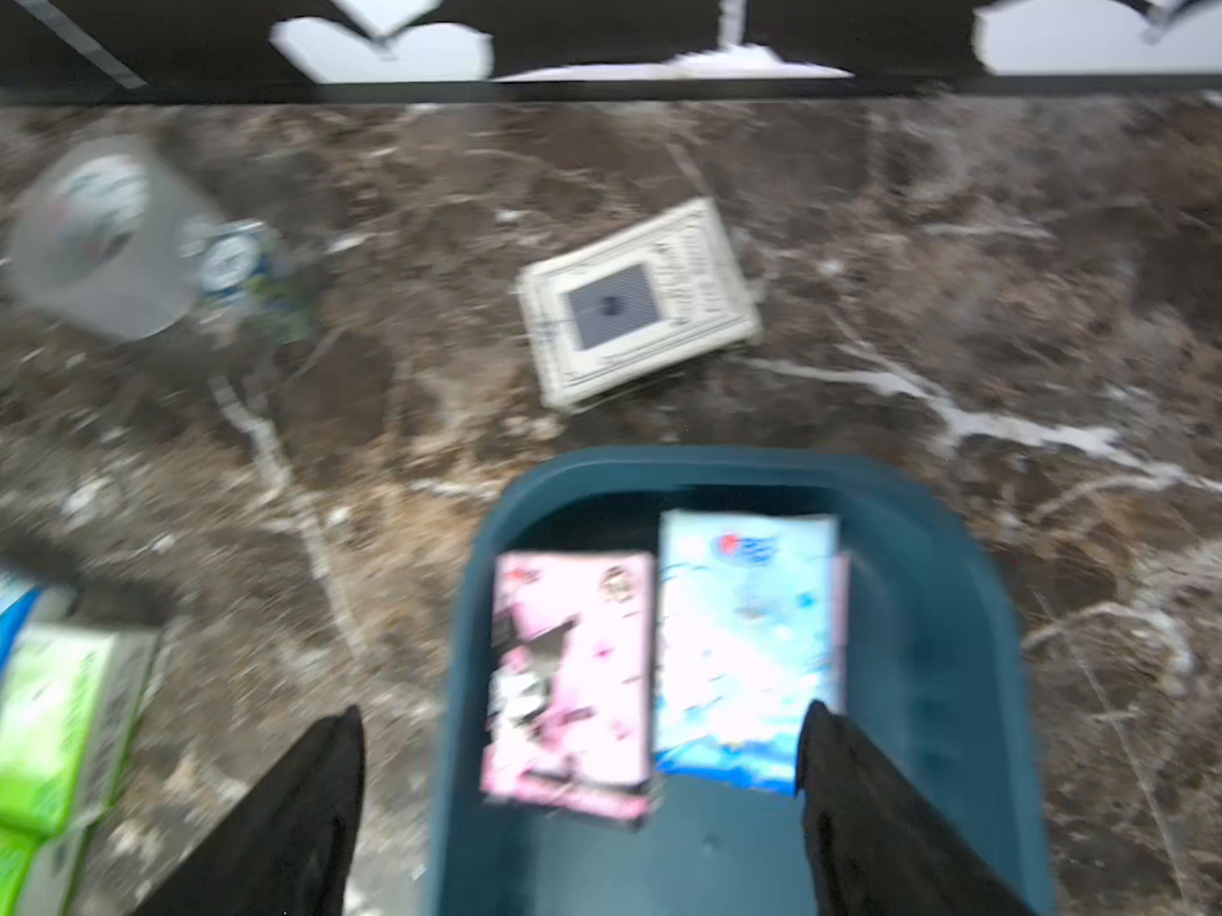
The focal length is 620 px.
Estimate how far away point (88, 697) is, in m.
0.275
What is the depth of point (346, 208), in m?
0.354
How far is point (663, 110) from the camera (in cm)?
32.2
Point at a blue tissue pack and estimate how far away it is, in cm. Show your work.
Location: (749, 569)
Edge pixels: (659, 649), (838, 654)
Span in the image = sqrt((838 - 659)^2 + (654 - 649)^2) = 179 px
Actual span: about 5.3 cm
Depth = focal length * actual span / span in the image = 620 * 5.3 / 179 = 18.4 cm
